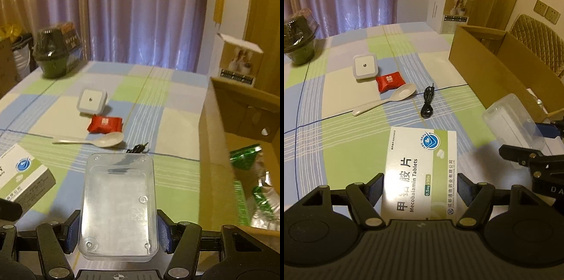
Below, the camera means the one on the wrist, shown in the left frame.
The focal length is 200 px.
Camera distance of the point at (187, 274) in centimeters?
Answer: Around 5.4 cm.
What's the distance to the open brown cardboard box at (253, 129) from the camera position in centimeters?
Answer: Around 44.3 cm.
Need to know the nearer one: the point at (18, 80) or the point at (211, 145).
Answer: The point at (211, 145).
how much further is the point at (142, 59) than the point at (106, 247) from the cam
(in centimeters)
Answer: Around 145.8 cm.
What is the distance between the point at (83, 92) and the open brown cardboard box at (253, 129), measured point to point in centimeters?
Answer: Around 41.9 cm.
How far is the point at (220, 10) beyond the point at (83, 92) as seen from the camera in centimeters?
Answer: Around 36.0 cm.
